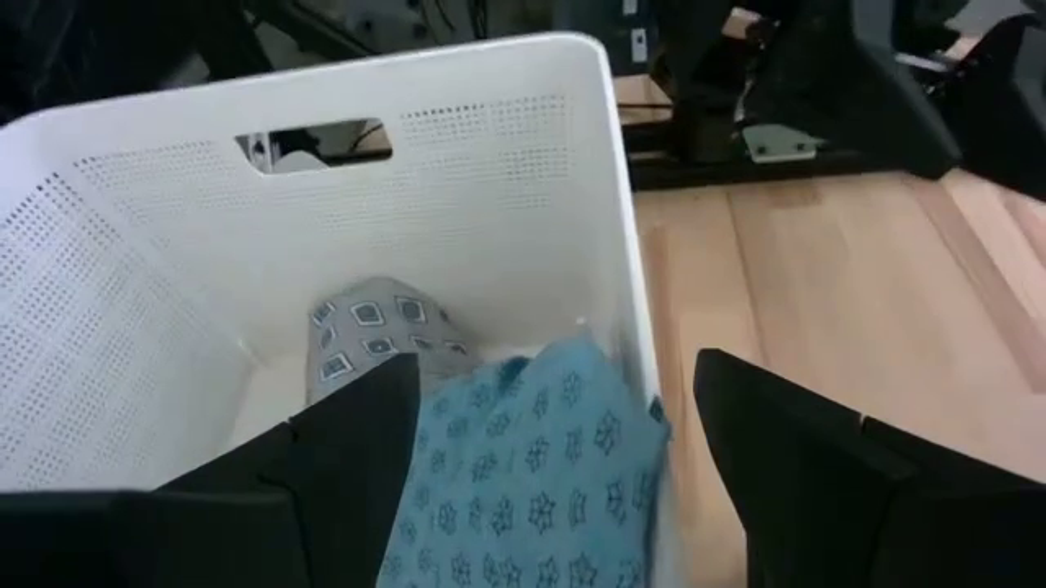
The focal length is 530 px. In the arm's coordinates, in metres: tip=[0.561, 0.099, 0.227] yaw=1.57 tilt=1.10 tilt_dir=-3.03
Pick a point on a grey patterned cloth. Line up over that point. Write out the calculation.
Grey patterned cloth: pixel (379, 320)
Spot straight below the gripper: below the picture
Offset right in the picture ≈ -0.127 m
Offset up in the picture ≈ 0.140 m
Picture right, in the arm's axes = (cos(yaw), sin(yaw)) = (cos(1.57), sin(1.57)) = (0.001, 1.000)
Picture up, in the arm's axes = (-sin(yaw), cos(yaw)) = (-1.000, 0.001)
Move = offset right × picture right + offset up × picture up = -0.127 × (0.001, 1.000) + 0.140 × (-1.000, 0.001) = (-0.140, -0.127) m
Target = tip + move = (0.561, 0.099) + (-0.140, -0.127) = (0.421, -0.028) m
Distance to move = √((-0.140)² + (-0.127)²) = 0.189 m
Already lined up (within 0.02 m)? 0.189 ≥ 0.02, so no
